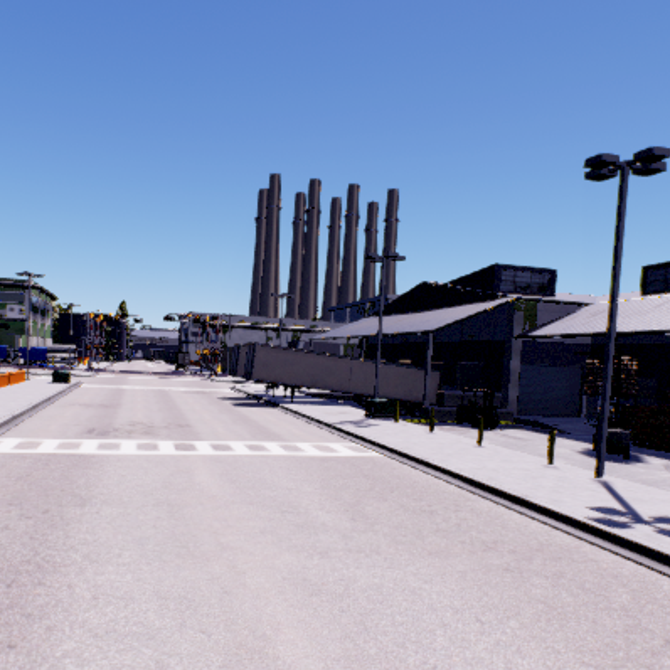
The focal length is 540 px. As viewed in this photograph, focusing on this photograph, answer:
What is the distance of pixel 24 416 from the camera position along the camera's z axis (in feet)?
79.6

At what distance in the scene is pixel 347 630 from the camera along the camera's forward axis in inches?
274

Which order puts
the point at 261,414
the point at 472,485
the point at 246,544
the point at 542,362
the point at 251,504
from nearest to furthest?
the point at 246,544
the point at 251,504
the point at 472,485
the point at 261,414
the point at 542,362

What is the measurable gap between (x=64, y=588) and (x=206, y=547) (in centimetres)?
274

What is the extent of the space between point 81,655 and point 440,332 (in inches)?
1630

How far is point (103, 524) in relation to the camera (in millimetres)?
10155

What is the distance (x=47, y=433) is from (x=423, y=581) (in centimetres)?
1753

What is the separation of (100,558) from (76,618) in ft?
7.02

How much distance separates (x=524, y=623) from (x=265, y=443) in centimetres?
1516

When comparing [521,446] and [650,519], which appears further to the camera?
[521,446]

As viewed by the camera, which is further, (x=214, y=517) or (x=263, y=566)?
(x=214, y=517)

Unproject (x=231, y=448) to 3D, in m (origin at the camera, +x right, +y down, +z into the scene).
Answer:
(-4.03, 4.44, 20.04)

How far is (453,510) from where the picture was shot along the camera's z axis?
13.6 m

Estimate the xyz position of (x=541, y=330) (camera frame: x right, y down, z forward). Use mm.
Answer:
(12511, 19, 35844)

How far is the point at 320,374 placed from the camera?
4097cm

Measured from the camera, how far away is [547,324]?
3729 centimetres

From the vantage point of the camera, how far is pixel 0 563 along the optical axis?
7.83 metres

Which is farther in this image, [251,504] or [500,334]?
[500,334]

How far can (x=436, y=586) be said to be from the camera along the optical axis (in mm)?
8742

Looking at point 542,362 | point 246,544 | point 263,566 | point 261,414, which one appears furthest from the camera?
point 542,362

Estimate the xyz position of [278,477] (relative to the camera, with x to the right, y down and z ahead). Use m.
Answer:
(-1.73, 4.34, 15.77)

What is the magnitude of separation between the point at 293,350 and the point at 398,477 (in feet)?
78.5

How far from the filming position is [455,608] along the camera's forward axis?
7.99m
